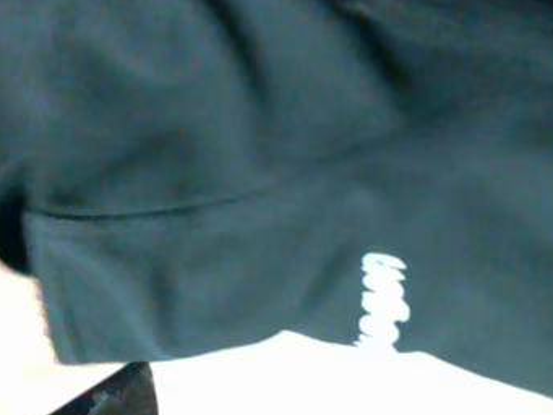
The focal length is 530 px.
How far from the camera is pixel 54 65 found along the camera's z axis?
0.206 metres

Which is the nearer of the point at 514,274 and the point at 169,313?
the point at 514,274

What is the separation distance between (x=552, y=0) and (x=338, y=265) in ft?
0.341

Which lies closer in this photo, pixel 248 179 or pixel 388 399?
pixel 248 179

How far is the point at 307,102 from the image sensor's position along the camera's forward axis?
16.8 cm

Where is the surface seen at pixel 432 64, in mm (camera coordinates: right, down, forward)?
(48, -44, 156)

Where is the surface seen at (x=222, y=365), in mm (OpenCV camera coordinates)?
(-23, 70, 239)

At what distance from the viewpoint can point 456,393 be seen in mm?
198

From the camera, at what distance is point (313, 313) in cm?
18.6

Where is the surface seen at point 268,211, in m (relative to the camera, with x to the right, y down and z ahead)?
(-0.002, 0.001, 0.175)

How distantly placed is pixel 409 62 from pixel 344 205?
0.049 meters

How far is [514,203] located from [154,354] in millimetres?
133

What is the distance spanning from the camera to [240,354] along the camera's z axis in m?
0.233

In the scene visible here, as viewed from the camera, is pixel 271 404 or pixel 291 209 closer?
pixel 291 209

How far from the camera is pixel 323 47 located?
0.162 meters

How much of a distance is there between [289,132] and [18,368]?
0.689 feet

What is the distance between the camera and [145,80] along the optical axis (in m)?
0.186

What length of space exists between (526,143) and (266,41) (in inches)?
3.44

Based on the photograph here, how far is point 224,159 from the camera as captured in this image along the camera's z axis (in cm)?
17.6

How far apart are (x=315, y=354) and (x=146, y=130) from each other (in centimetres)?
11.0

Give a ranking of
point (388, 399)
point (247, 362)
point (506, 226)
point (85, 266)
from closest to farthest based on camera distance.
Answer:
point (506, 226), point (85, 266), point (388, 399), point (247, 362)

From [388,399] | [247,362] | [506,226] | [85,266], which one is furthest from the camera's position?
[247,362]

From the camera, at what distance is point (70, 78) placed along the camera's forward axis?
0.200 m
